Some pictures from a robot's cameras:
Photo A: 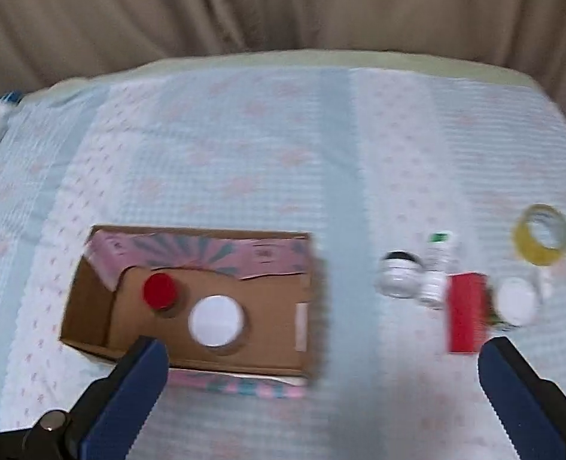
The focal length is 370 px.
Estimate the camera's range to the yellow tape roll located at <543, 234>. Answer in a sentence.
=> Relative to the camera, the yellow tape roll located at <543, 234> sits at a depth of 48.3cm.
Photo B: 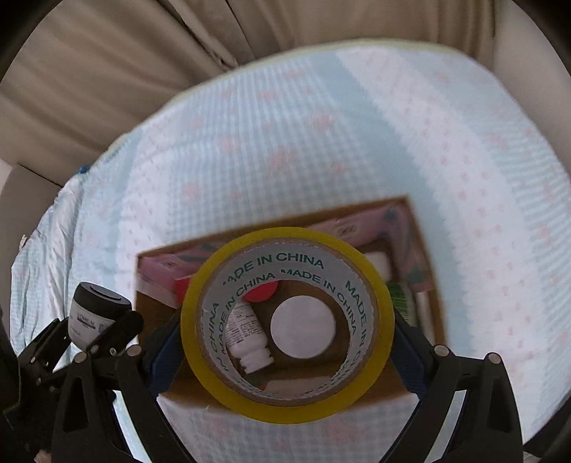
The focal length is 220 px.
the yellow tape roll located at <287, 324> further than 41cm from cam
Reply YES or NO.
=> NO
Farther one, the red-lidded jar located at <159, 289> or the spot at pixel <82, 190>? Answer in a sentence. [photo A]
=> Of the red-lidded jar located at <159, 289> and the spot at pixel <82, 190>, the one farther from the camera is the spot at pixel <82, 190>.
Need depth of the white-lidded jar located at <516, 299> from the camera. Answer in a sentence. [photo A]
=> Measured from the camera, the white-lidded jar located at <516, 299> is 39.4cm away.
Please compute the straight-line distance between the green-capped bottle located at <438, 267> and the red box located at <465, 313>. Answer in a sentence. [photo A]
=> Measured point to point, the green-capped bottle located at <438, 267> and the red box located at <465, 313> are 7.7cm apart.
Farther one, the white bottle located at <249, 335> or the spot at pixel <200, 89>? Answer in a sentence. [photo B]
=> Of the pair the white bottle located at <249, 335> and the spot at pixel <200, 89>, the one farther out is the spot at pixel <200, 89>.
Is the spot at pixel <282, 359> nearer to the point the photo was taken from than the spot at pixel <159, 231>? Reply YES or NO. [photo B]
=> YES
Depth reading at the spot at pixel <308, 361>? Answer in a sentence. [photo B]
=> Looking through the camera, the spot at pixel <308, 361> is about 23.3cm away.
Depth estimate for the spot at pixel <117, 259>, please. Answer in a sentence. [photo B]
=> The depth at the spot at pixel <117, 259> is 37.0cm.
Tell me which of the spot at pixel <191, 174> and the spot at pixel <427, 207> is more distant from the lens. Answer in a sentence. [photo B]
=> Ranking the spot at pixel <191, 174> and the spot at pixel <427, 207> by depth, the farther comes out as the spot at pixel <191, 174>.
